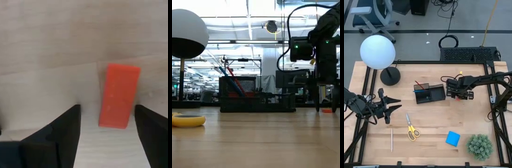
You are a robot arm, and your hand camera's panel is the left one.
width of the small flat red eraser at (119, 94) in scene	0.018 m
